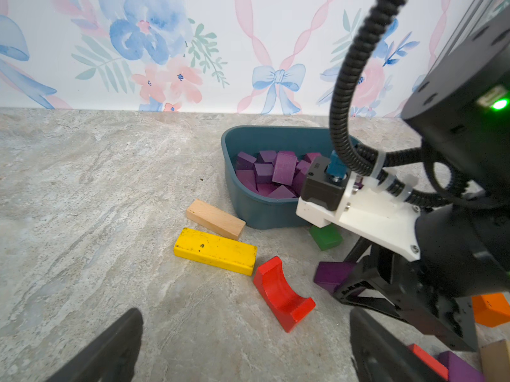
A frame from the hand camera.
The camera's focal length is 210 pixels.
### To bring the long purple brick at (x=286, y=161) over to the red block at (x=290, y=307), does the robot need to move it down or up in the image? Format: JSON
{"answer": "down"}

### Thinking about the long purple brick at (x=286, y=161), would the red block at (x=290, y=307) need to go farther away from the camera or closer to the camera to end up in the same spot? Format: JSON
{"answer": "farther"}

### Would you say the claw sits to the right of the dark teal storage bin at (x=265, y=212)? Format: JSON
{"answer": false}

### is the red block at (x=290, y=307) right of your jaws? Format: JSON
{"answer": true}

### To keep away from the long purple brick at (x=286, y=161), should the gripper head left or head right? Format: JSON
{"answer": "left"}

### can you tell me if the red block at (x=290, y=307) is down or up from the dark teal storage bin at (x=265, y=212) in the picture? Format: JSON
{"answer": "down"}

